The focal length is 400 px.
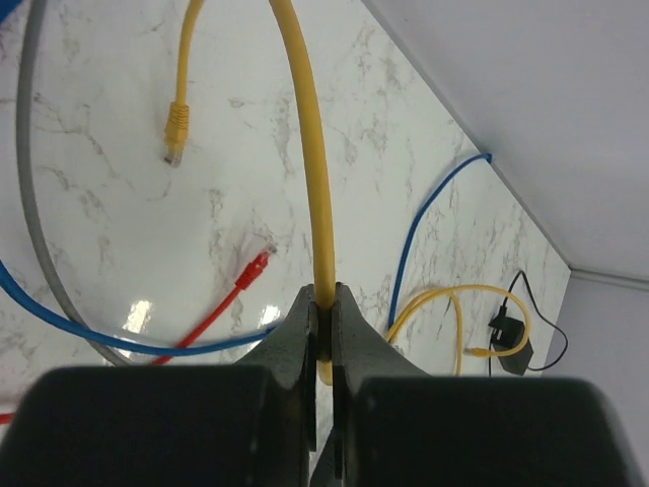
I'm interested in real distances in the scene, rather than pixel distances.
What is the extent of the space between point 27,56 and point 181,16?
98 millimetres

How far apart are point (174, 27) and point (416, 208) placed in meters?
0.32

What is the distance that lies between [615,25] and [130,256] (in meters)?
0.41

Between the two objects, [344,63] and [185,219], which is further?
[344,63]

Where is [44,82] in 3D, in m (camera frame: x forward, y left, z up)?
(0.224, 0.163, 0.093)

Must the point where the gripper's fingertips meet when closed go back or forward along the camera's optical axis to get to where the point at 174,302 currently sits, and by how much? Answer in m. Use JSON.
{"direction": "forward", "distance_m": 0.147}

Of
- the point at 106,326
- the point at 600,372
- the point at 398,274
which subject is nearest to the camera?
the point at 106,326

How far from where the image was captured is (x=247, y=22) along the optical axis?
0.30 metres

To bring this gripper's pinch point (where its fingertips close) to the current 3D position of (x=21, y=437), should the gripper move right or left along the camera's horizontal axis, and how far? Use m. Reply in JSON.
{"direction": "left", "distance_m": 0.023}

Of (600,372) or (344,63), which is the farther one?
(600,372)

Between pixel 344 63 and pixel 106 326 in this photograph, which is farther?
pixel 344 63

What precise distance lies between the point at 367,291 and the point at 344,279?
0.139 feet

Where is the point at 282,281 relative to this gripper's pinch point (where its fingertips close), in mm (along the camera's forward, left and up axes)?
(213, 42, -15)

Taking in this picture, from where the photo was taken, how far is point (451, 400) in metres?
0.03

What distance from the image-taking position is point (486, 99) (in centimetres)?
46.2

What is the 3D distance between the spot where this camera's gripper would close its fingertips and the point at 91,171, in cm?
18.9

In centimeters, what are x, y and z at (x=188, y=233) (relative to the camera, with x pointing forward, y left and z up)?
(29.6, 10.6, 0.8)

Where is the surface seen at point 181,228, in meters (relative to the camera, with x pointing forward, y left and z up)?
(0.292, 0.110, 0.012)

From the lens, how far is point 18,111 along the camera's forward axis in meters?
0.22

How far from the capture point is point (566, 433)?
3.0cm

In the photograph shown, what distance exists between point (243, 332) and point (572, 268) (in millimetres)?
900

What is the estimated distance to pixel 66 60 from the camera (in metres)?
0.23

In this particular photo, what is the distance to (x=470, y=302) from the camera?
2.032 ft

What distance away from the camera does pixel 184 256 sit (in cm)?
29.6

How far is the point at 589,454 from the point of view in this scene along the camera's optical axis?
0.03 meters

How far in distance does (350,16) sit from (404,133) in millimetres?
134

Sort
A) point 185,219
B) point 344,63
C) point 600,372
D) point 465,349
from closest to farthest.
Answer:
point 185,219
point 344,63
point 465,349
point 600,372
